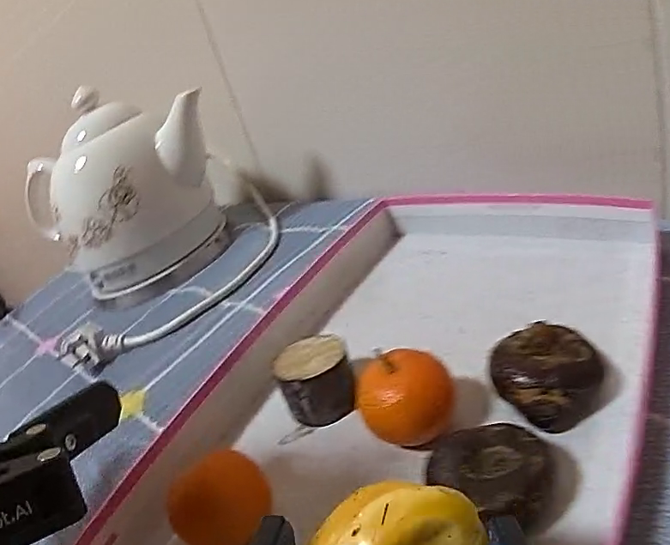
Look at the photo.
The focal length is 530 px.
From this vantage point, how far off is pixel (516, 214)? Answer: roughly 12.8 inches
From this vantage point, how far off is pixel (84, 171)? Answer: roughly 16.2 inches
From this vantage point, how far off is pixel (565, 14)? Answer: roughly 11.5 inches
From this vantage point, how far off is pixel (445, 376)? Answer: roughly 7.8 inches
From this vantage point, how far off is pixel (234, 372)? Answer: roughly 10.3 inches
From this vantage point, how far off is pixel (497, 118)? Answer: roughly 14.4 inches
